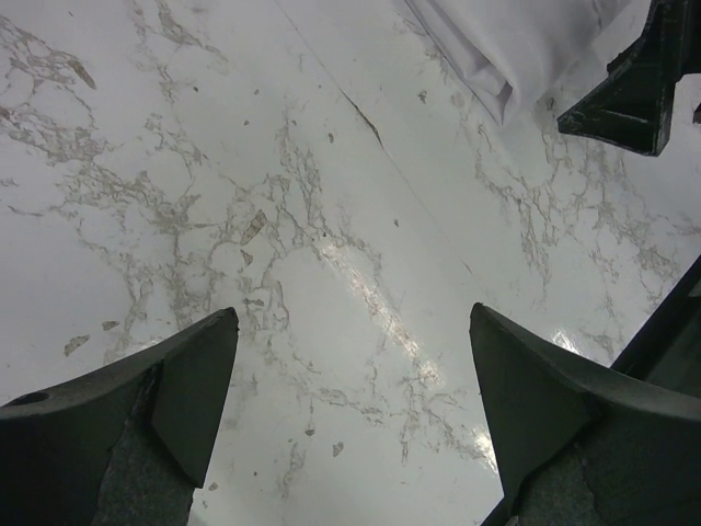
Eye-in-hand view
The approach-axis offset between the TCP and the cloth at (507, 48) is 247 mm.
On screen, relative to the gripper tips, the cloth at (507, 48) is higher.
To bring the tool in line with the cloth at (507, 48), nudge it right.
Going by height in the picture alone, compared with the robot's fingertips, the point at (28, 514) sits lower.
